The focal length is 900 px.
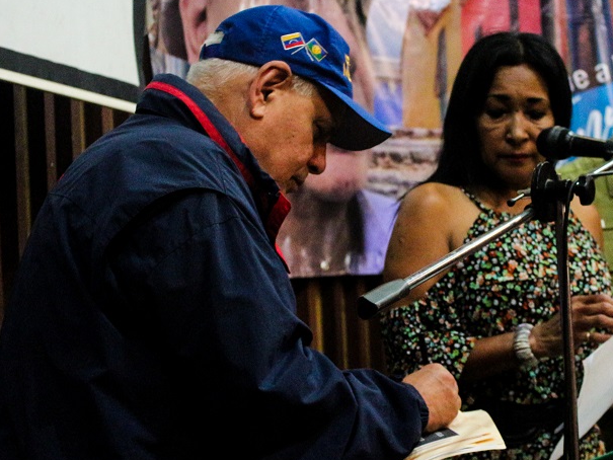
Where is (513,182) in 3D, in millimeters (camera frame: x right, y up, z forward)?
(435, 100, 1880)

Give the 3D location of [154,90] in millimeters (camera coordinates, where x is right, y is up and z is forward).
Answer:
(-197, 181, 1205)

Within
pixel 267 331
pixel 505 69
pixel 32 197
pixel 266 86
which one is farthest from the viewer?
pixel 32 197

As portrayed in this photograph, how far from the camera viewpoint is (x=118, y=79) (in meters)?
2.09

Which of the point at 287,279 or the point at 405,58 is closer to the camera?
the point at 287,279

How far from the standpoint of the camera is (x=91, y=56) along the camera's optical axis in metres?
2.07

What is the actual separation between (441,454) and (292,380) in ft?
0.75

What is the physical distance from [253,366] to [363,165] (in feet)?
7.61

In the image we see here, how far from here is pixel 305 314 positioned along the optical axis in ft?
10.6

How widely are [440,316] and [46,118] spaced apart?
1.63m

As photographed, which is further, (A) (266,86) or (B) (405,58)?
(B) (405,58)

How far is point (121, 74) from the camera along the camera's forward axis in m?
2.10

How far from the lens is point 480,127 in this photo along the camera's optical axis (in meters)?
1.90

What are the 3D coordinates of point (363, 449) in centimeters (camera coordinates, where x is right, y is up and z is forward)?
(6, -25, 102)

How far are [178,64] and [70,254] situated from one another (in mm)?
1979

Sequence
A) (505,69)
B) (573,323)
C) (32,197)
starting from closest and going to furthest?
(573,323), (505,69), (32,197)

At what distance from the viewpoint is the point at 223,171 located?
3.52ft

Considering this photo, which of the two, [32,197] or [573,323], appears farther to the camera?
[32,197]

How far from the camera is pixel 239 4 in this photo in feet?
9.81

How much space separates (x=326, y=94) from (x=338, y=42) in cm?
8

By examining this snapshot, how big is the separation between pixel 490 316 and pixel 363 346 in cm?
166

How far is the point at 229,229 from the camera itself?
39.8 inches

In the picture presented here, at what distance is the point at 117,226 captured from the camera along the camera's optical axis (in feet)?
3.33
